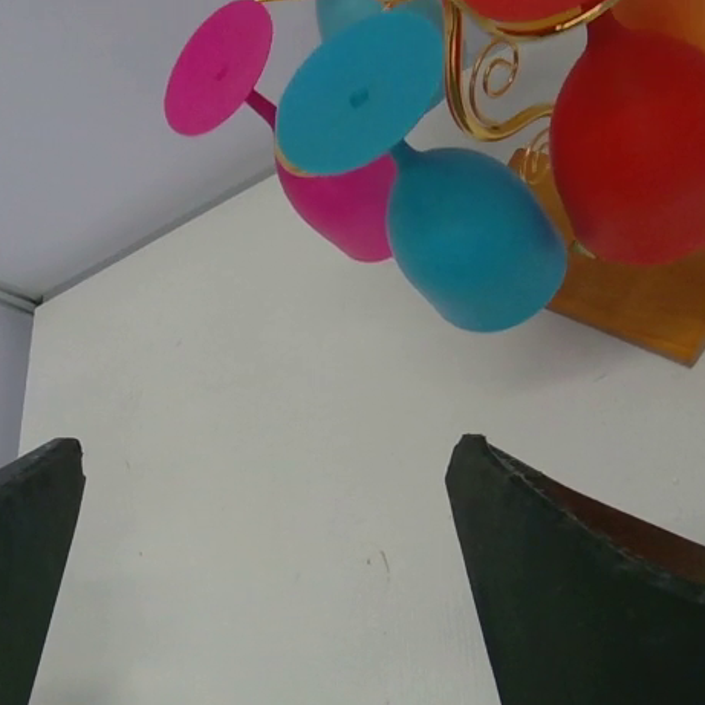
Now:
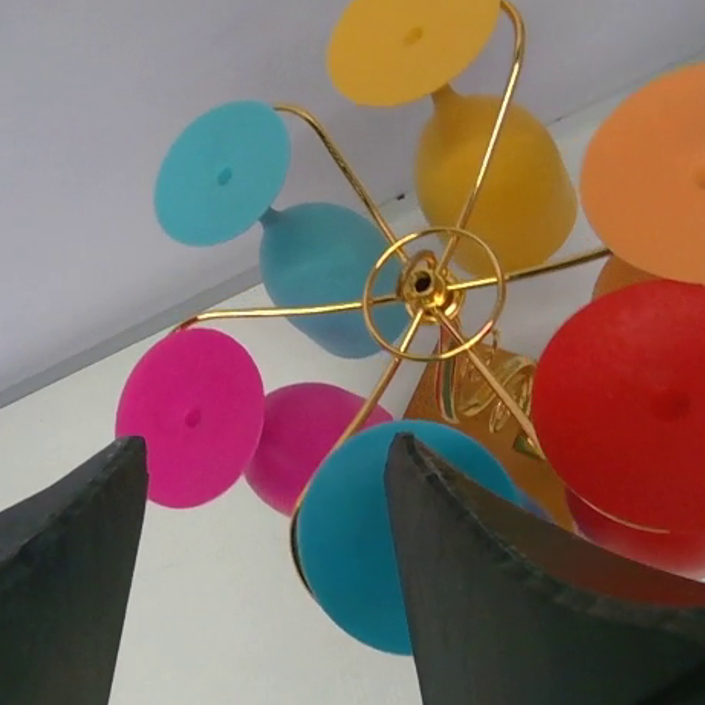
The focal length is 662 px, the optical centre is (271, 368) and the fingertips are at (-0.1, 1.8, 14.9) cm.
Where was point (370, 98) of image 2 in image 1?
out of view
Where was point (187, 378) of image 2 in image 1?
[219, 45]
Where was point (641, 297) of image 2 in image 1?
out of view
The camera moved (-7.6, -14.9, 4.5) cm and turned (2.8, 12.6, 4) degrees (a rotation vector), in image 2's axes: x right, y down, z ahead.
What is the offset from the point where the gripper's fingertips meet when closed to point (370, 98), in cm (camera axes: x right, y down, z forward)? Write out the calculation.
Match in image 1: out of view, so can't triangulate
Estimated depth: about 28.2 cm
Right of the camera = (x - centre x) * depth / focal length = (370 - 271) * 28.2 / 662 = 4.2 cm
Down from the camera = (y - centre y) * depth / focal length = (98 - 368) * 28.2 / 662 = -11.5 cm
Offset = (right, down, depth) - fingertips = (4.2, -11.5, 28.2) - (-0.1, 1.8, 14.9) = (4.3, -13.3, 13.3) cm
If I closed now, would that point be between the fingertips? no
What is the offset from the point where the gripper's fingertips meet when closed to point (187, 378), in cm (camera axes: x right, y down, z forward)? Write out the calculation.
Match in image 1: (219, 45)
Lens distortion: small
Corrected for the turn = (219, 45) rotated by (-2.8, -12.6, -4) degrees = (48, 80)
Parallax in y = 80 - 378 = -298 px
Pixels from centre = 80 - 368 = -288 px
Depth = (focal length * move down - pixels from centre * move ahead) / parallax = (662 * (-14.9) - (-288) * 4.5) / (-298) = (-9863.8 - (-1296)) / (-298) = -8567.8 / (-298) = 28.8 cm
Right of the camera = (x - centre x) * depth / focal length = (187 - 271) * 28.8 / 662 = -3.7 cm
Down from the camera = (y - centre y) * depth / focal length = (378 - 368) * 28.8 / 662 = 0.4 cm
Offset = (right, down, depth) - fingertips = (-3.7, 0.4, 28.8) - (-0.1, 1.8, 14.9) = (-3.6, -1.4, 13.9) cm
If I closed now, would that point be between the fingertips? no
